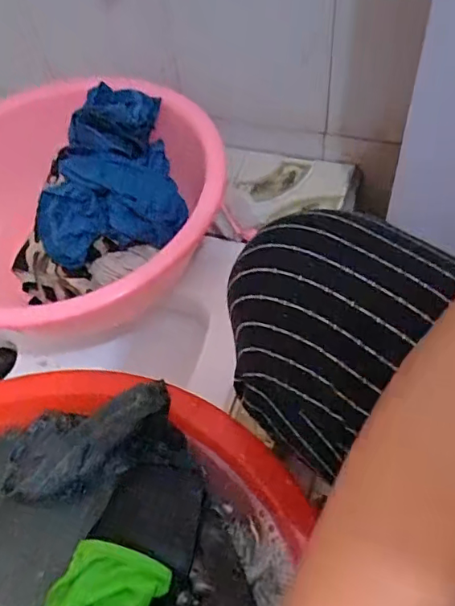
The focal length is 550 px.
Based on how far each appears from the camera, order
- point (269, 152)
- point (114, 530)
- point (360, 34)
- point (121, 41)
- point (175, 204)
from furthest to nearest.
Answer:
point (269, 152) > point (121, 41) > point (175, 204) > point (360, 34) > point (114, 530)

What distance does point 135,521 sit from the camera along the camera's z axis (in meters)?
0.401

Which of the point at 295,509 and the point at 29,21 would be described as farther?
the point at 29,21

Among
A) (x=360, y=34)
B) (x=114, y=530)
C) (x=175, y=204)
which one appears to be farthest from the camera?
(x=175, y=204)

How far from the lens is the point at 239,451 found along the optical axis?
42.6cm

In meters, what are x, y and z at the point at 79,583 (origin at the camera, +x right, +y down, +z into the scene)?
(-0.099, 0.187, 0.368)

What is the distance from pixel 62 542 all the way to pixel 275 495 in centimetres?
15.8

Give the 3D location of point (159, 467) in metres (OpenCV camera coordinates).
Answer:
(-0.051, 0.124, 0.416)

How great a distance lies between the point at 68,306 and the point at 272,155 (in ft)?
1.292

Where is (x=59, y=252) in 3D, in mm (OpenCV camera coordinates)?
(-184, -55, 604)

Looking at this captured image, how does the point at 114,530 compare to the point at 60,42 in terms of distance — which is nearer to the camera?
the point at 114,530

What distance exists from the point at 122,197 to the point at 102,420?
0.867ft

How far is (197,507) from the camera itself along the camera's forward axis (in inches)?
16.04

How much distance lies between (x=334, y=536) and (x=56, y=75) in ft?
2.580

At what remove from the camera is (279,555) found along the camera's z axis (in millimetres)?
388

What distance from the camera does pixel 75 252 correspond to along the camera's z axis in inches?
23.54

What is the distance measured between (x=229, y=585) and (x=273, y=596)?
31mm

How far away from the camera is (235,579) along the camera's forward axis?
15.10 inches

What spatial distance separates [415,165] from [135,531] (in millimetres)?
372

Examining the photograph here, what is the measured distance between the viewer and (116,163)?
604mm

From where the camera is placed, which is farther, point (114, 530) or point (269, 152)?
point (269, 152)

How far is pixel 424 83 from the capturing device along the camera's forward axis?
0.350 meters

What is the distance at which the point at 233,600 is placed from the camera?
376mm
